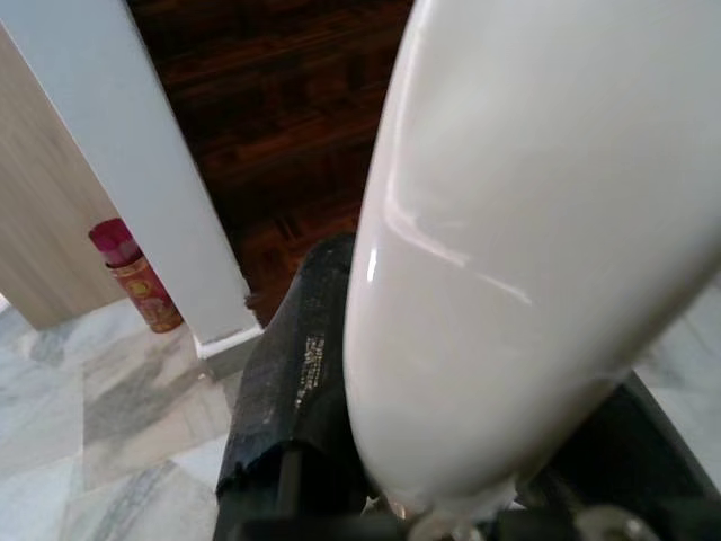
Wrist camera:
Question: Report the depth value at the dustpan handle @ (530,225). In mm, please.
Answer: 58 millimetres

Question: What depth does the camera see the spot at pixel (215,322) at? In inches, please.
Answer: 37.6 inches

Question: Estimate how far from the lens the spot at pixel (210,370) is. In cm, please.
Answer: 100.1 centimetres

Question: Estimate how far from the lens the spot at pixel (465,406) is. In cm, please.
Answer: 6.4 centimetres

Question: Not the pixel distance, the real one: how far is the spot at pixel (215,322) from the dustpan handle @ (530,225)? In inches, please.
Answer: 37.9 inches

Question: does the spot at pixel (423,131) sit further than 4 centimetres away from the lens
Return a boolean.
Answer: True

